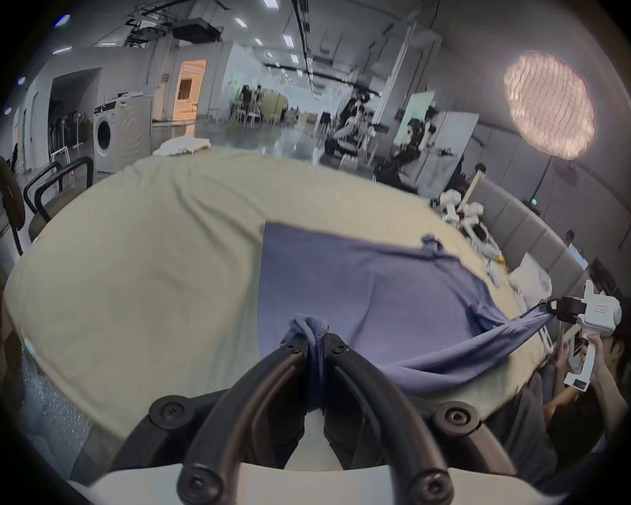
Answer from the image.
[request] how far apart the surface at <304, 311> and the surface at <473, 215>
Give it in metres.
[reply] 1.265m
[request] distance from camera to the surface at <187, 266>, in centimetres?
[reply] 28.2cm
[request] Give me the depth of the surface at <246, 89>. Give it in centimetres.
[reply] 474.8cm
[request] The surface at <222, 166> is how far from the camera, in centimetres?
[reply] 64.9cm
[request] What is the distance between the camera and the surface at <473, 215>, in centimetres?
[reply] 95.7cm
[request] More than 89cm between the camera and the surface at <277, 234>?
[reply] no
